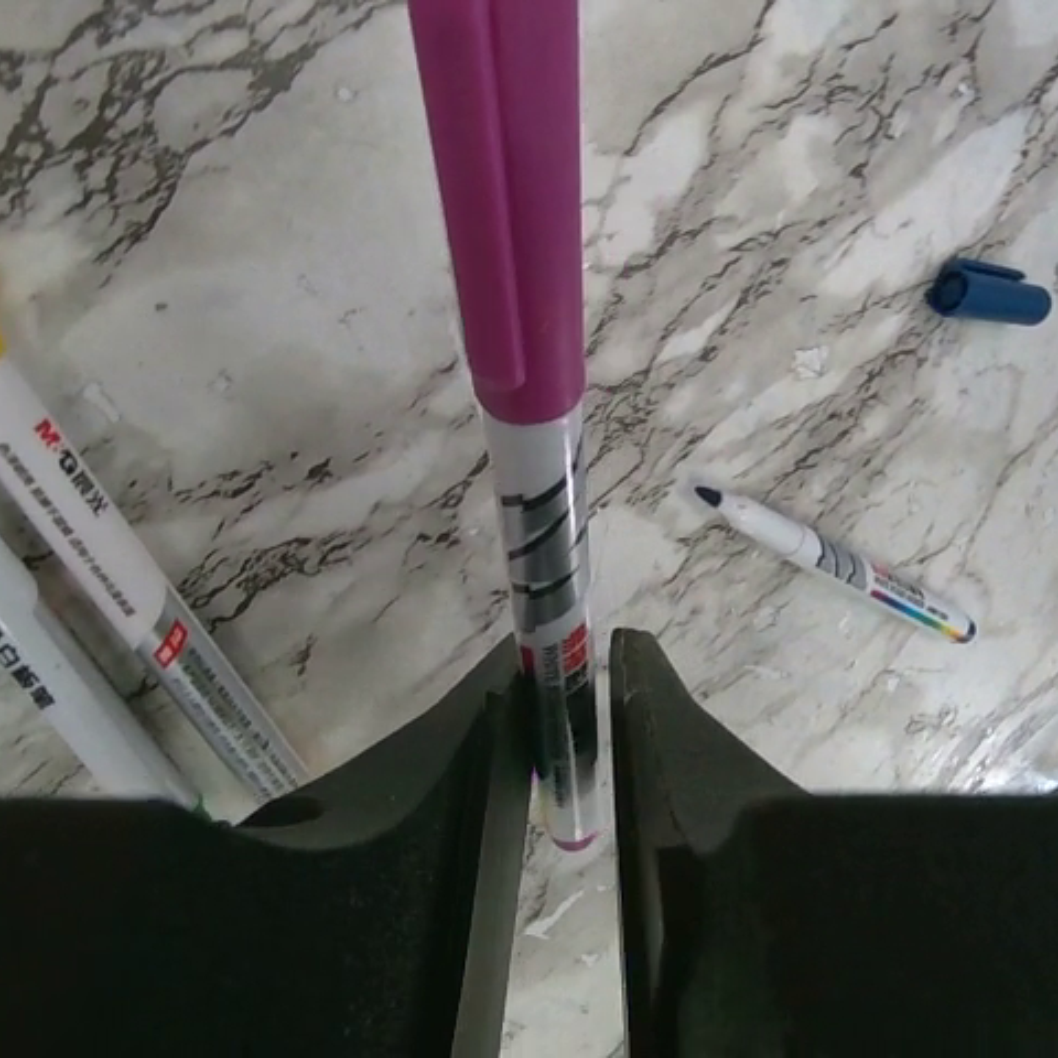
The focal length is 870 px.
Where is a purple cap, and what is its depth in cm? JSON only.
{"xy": [501, 89], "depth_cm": 5.9}
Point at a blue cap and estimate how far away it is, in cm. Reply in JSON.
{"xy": [970, 287], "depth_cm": 21.1}
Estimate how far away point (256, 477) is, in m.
0.14
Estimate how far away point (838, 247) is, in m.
0.20
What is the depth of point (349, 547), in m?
0.16
